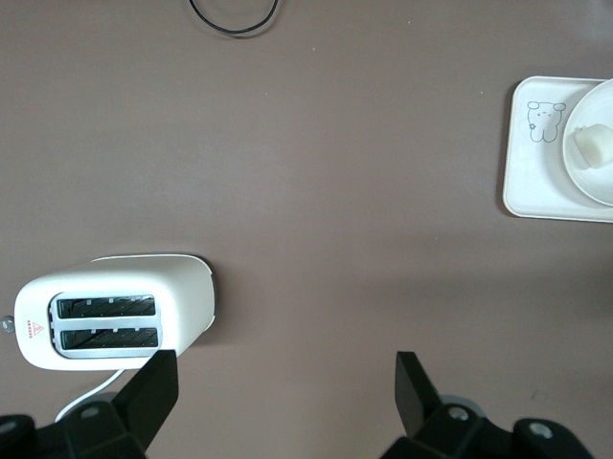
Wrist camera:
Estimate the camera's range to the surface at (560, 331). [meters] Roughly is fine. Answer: 0.62 m.
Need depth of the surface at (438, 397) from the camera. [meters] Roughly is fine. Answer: 0.11 m.
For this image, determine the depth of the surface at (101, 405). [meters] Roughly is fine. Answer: 0.11 m.
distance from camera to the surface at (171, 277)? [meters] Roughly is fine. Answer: 0.50 m.
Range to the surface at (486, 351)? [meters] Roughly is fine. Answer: 0.63 m.
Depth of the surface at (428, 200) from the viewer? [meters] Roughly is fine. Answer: 0.61 m.
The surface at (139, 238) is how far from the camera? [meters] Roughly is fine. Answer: 0.62 m.
